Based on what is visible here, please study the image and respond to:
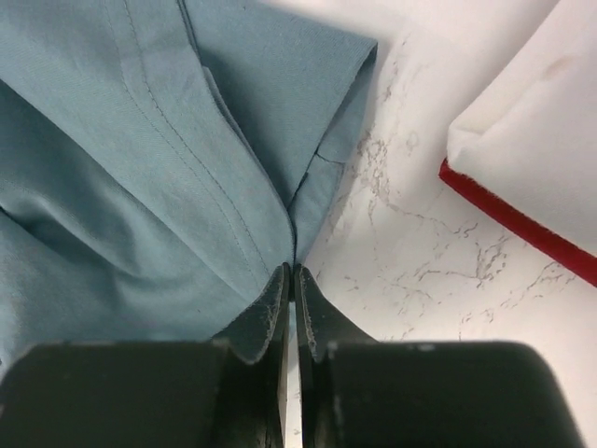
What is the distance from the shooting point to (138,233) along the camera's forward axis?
154 mm

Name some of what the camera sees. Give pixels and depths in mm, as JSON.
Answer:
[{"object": "folded white t-shirt", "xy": [532, 140], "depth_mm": 86}]

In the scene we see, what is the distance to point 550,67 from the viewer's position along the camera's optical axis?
0.084m

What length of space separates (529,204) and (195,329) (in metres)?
0.140

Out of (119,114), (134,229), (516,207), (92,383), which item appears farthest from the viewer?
(134,229)

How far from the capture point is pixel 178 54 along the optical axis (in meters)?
0.126

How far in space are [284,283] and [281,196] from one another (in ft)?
0.120

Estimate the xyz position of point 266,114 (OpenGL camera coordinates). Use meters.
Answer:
(-0.011, 0.042, -0.137)

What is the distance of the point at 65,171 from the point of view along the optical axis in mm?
145

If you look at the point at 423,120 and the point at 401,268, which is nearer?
the point at 423,120

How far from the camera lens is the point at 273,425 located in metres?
0.066

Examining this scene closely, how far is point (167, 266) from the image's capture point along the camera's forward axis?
15.8 centimetres

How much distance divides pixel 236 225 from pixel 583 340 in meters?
0.158

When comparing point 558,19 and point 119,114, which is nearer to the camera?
point 558,19

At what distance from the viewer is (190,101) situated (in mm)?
129

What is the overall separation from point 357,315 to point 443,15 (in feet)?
0.412

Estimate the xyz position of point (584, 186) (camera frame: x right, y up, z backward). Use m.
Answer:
(0.070, 0.009, -0.088)

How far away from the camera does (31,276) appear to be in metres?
0.137
